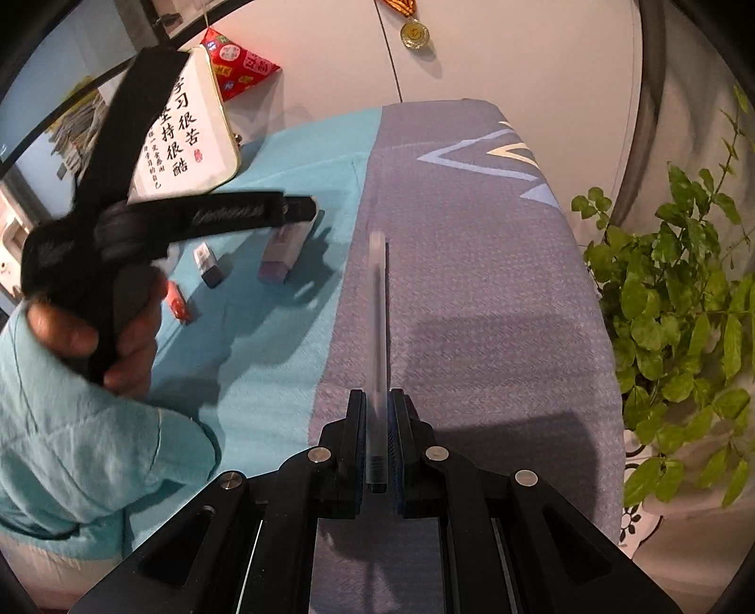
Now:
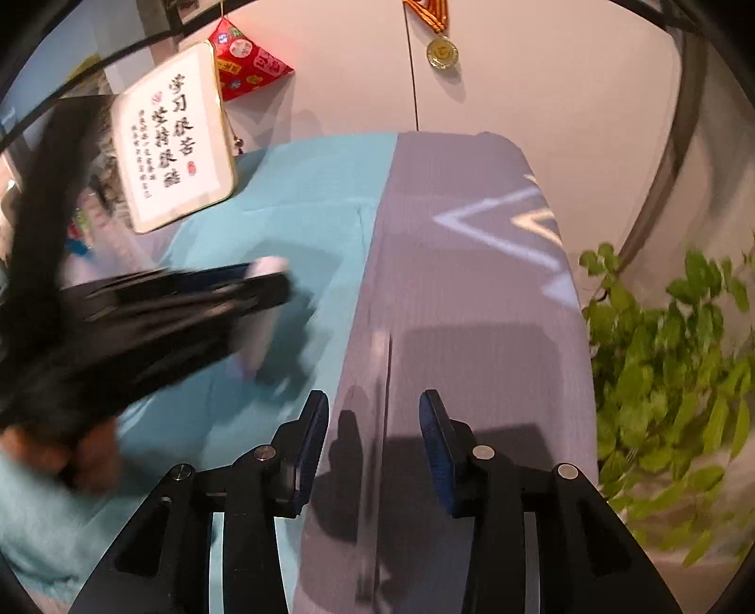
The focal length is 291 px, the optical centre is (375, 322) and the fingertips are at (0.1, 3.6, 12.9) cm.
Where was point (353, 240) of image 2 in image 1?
[349, 182]
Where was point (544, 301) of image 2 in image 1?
[525, 203]
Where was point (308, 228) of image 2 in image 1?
[309, 181]
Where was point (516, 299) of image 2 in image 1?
[499, 204]
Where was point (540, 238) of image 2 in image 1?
[516, 162]
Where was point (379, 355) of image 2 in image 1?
[377, 247]
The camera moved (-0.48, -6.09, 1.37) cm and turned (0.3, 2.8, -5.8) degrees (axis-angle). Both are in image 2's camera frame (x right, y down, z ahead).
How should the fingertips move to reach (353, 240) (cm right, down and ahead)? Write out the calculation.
In image 1: (349, 182)
Lens distortion: too large to triangulate
Estimated depth ≈ 22.6 cm
Right of the camera ≈ -1.8 cm
Down from the camera ≈ -6.6 cm
From the fingertips = (right, down, depth) - fingertips = (-1.8, -6.6, 22.6) - (0.1, 3.6, 12.9) = (-1.9, -10.2, 9.7) cm
Between the fingers? no
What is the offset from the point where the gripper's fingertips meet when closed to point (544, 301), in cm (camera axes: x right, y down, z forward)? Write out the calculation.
In image 1: (525, 203)
Lens distortion: too large to triangulate
Estimated depth ≈ 17.1 cm
Right of the camera ≈ 11.3 cm
Down from the camera ≈ -1.5 cm
From the fingertips = (right, down, depth) - fingertips = (11.3, -1.5, 17.1) - (0.1, 3.6, 12.9) = (11.2, -5.1, 4.2) cm
Between the fingers? no
